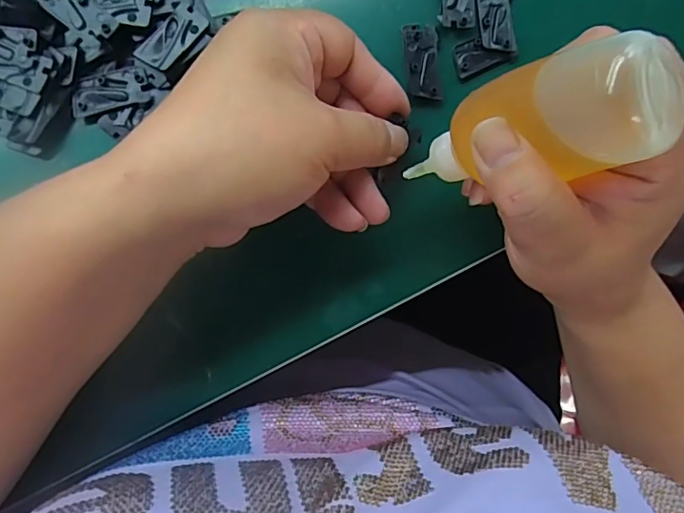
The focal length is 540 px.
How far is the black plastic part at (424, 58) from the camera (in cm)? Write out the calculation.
Edge pixels: (418, 24), (426, 100)
Actual span ~ 3.8 cm
Span in pixels = sqrt((426 - 418)**2 + (100 - 24)**2) = 76 px
Depth = focal length * actual span / span in pixels = 540 * 3.8 / 76 = 27.0 cm
